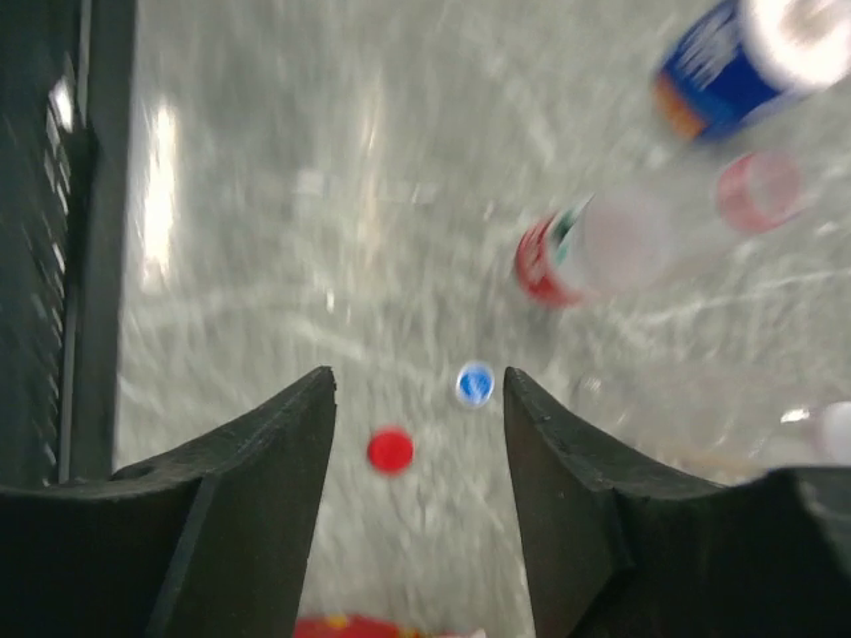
Question: Quick check: is the red label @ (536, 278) more than 0.34 m away from the fingertips on the gripper, as the crow flies? (yes/no)
Answer: no

Question: Which direction in the image should the red cap @ (391, 445) move to be in line with the gripper? Say right or left.
Answer: right

Question: Gripper needs clearance from the small blue cap @ (474, 386). Right or left?
Answer: left

Question: If the camera-carrying gripper advances 0.06 m, do the fingertips stop short of the point even with the small blue cap @ (474, 386)? (yes/no)
Answer: yes

Question: Moving the gripper 0.2 m ahead, are its fingertips left short of the red cap @ (391, 445)? (yes/no)
Answer: no

Question: To reach the small blue cap @ (474, 386) in this image, which way should the red label go vertically?
Answer: down

Question: Relative to the photo, should the red cap @ (391, 445) be pushed down or up so it arrives at the red label?
Answer: up

